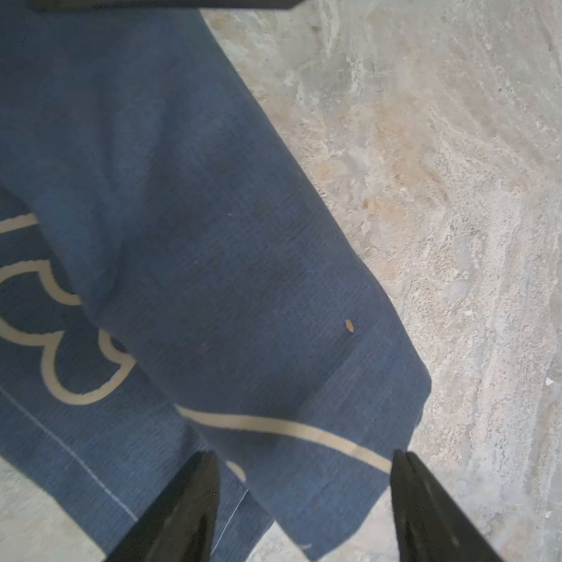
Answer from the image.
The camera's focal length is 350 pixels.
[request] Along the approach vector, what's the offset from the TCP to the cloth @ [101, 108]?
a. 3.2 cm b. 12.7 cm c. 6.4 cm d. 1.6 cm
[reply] c
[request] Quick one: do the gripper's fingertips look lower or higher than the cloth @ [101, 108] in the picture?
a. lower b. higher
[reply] a
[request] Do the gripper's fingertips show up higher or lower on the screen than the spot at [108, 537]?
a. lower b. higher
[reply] b
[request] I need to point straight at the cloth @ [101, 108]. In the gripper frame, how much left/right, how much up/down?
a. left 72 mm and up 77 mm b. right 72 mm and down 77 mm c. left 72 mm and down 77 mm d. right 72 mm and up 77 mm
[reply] a
